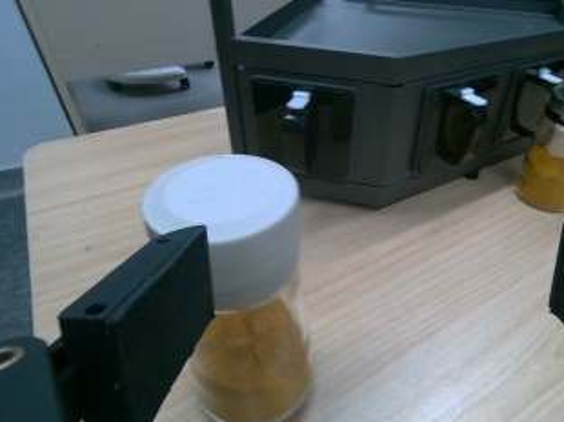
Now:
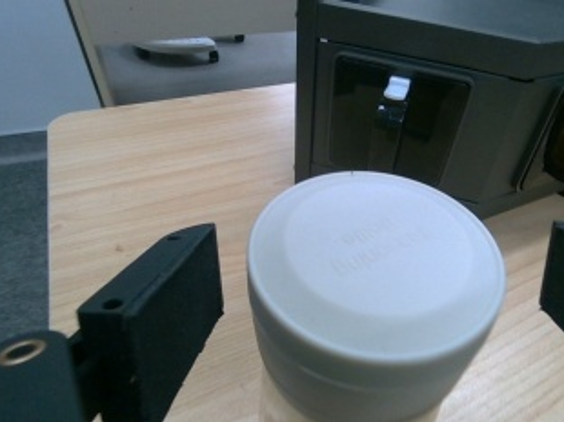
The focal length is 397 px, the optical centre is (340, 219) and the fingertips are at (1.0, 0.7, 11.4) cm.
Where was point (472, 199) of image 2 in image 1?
[377, 184]
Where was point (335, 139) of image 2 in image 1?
[262, 146]
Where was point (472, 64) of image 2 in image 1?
[352, 77]
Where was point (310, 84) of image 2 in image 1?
[235, 103]
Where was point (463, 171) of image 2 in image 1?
[365, 163]
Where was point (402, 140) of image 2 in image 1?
[316, 142]
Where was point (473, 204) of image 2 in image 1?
[378, 188]
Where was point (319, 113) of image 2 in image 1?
[246, 126]
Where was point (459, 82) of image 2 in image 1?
[345, 91]
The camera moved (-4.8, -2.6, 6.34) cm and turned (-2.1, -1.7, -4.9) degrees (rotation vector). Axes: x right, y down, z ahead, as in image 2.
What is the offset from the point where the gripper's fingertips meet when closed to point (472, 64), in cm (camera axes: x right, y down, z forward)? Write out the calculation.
Same point in image 1: (352, 77)
Lens distortion: small
Corrected for the turn = (352, 77) rotated by (2.1, 1.7, 4.9) degrees = (377, 62)
Disparity in x = 377 - 472 = -95 px
Pixels from centre = 377 - 340 = 37 px
Depth = (focal length × move right - pixels from centre × move ahead) / disparity = (397 × (-4.8) - 37 × 6.34) / (-95) = (-1905.6 - 234.58) / (-95) = -2140.18 / (-95) = 22.5 cm
Right of the camera = (x - centre x) × depth / focal length = (472 - 340) × 22.5 / 397 = 7.5 cm
Down from the camera = (y - centre y) × depth / focal length = (64 - 219) × 22.5 / 397 = -8.8 cm
Offset = (right, down, depth) - fingertips = (7.5, -8.8, 22.5) - (1.0, 0.7, 11.4) = (6.5, -9.5, 11.1) cm
Is that point where the fingertips would close? no
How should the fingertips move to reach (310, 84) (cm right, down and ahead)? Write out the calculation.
Same point in image 1: (235, 103)
Lens distortion: small
Corrected for the turn = (235, 103) rotated by (2.1, 1.7, 4.9) degrees = (257, 80)
Disparity in x = 257 - 310 = -53 px
Pixels from centre = 257 - 340 = -83 px
Depth = (focal length × move right - pixels from centre × move ahead) / disparity = (397 × (-4.8) - (-83) × 6.34) / (-53) = (-1905.6 - (-526.22)) / (-53) = -1379.38 / (-53) = 26.0 cm
Right of the camera = (x - centre x) × depth / focal length = (310 - 340) × 26.0 / 397 = -2.0 cm
Down from the camera = (y - centre y) × depth / focal length = (84 - 219) × 26.0 / 397 = -8.8 cm
Offset = (right, down, depth) - fingertips = (-2.0, -8.8, 26.0) - (1.0, 0.7, 11.4) = (-3.0, -9.5, 14.6) cm
Is that point where the fingertips would close? no
